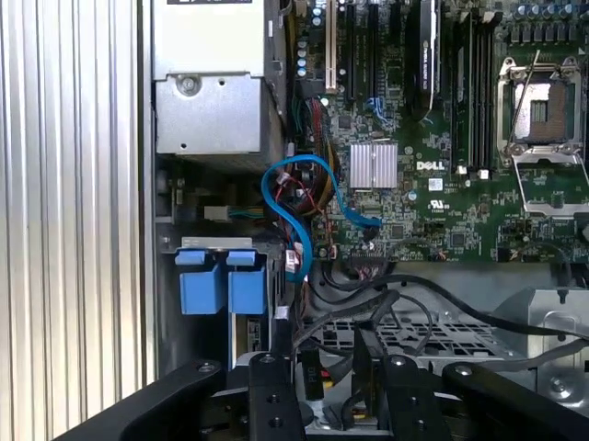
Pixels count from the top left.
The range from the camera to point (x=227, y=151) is 0.212 metres.
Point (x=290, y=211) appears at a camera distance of 0.273 metres.
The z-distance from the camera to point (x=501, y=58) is 0.338 metres.
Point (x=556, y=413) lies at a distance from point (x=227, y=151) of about 0.185 metres.
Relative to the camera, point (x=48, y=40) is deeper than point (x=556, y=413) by 0.299 metres.
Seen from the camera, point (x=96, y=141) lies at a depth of 0.383 metres.
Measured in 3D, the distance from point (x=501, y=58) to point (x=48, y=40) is 0.459 metres.
